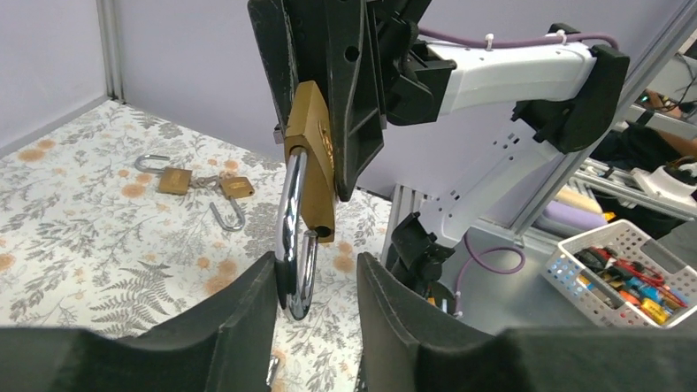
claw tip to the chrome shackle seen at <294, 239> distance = 1.5 centimetres
